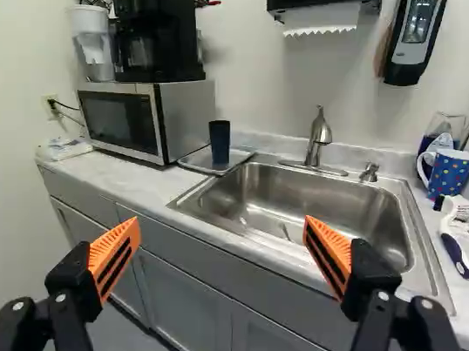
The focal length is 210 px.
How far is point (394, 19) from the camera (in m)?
0.60
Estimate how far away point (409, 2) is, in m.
0.54
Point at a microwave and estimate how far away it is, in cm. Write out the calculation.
Position in the image: (154, 123)
Opposite edges: (146, 83), (148, 161)
Apparent span = √((148 − 146)² + (161 − 83)²) = 78 px
Actual span ≈ 29.4 cm
Distance from the camera = focal length × actual span ÷ apparent span = 210 × 29.4 ÷ 78 = 79.2 cm
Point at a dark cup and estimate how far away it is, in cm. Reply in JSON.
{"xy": [220, 127], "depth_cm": 80.6}
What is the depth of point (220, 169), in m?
0.81
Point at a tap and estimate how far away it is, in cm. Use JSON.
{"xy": [367, 175], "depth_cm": 73.2}
